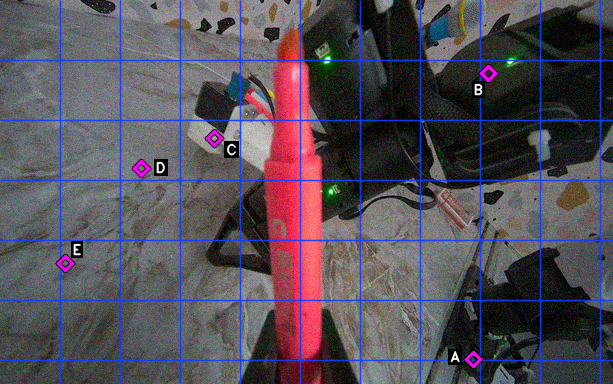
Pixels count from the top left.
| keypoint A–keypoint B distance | 35 centimetres |
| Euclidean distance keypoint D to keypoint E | 11 centimetres |
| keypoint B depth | 13 centimetres |
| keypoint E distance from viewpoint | 18 centimetres |
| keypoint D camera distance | 26 centimetres |
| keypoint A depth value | 30 centimetres |
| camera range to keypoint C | 17 centimetres |
